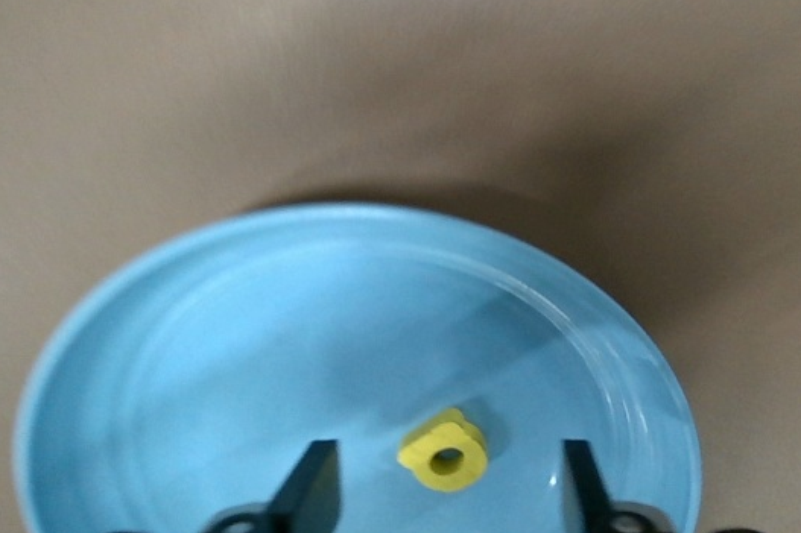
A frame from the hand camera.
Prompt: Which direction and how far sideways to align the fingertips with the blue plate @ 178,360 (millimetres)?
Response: 82 millimetres left

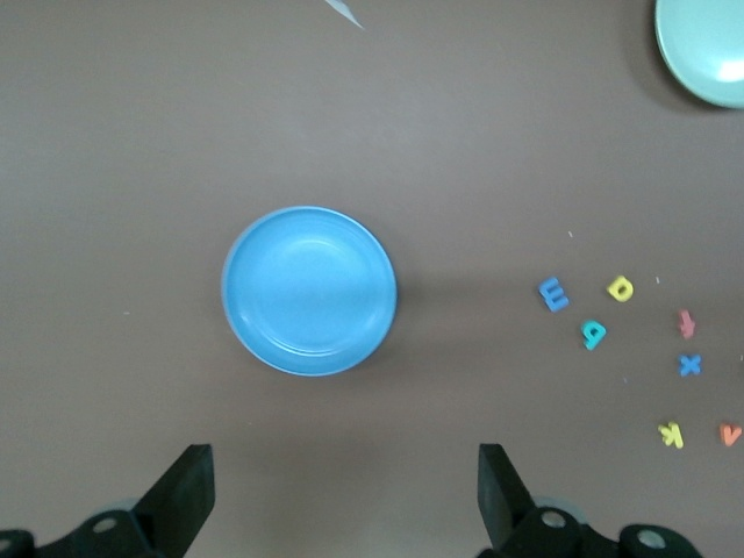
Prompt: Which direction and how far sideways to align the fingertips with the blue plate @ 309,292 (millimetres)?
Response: 68 millimetres left

